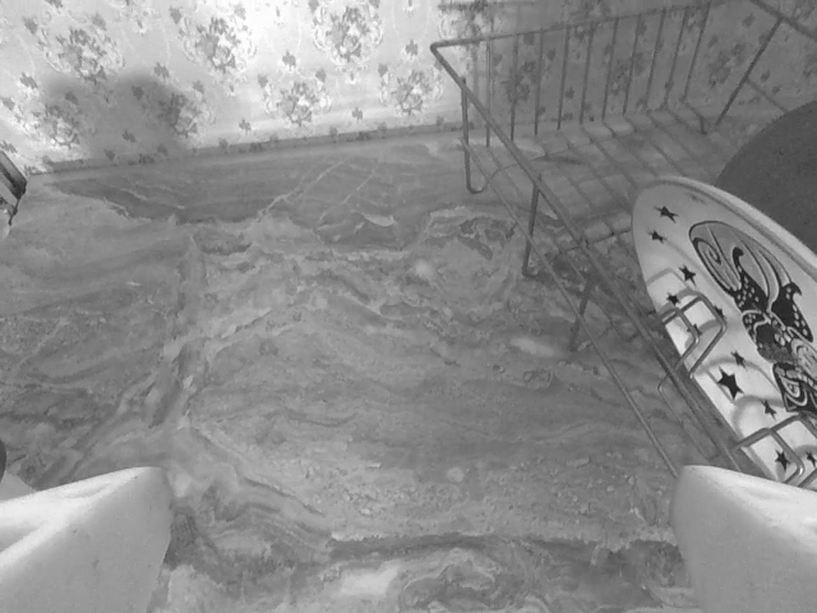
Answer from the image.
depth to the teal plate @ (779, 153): 26 centimeters
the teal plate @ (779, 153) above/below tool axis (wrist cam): 3 centimeters up
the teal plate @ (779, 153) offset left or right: 19 centimeters right
